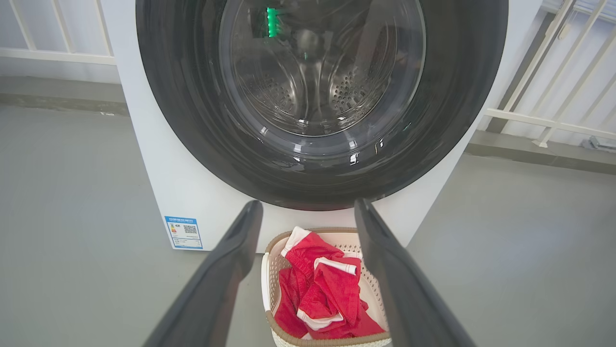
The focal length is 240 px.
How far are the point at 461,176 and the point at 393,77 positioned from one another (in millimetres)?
1006

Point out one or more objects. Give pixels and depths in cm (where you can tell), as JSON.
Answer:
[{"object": "white washing machine", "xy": [159, 193]}, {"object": "red clothes", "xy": [322, 294], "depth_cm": 45.6}, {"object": "blue label sticker", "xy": [184, 233]}, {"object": "cream basket", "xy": [269, 284]}]

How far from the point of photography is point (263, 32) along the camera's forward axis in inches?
13.33

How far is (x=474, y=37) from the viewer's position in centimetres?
30.6

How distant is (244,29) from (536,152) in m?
1.768

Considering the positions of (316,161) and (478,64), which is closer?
(478,64)

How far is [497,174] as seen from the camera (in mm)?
1244

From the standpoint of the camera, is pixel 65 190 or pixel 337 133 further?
pixel 65 190

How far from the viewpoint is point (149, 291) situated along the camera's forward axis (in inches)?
18.68

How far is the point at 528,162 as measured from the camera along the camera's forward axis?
1391 millimetres

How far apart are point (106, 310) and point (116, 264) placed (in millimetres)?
104

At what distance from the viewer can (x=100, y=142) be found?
2.638 ft

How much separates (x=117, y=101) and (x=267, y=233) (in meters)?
1.000

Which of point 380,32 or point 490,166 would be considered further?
point 490,166

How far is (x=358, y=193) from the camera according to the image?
44.8 centimetres

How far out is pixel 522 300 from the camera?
0.653 metres

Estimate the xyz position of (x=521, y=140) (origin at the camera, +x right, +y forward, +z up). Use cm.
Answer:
(133.8, 140.7, 27.0)

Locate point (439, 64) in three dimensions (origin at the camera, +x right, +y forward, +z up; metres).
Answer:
(0.199, 0.346, 0.180)
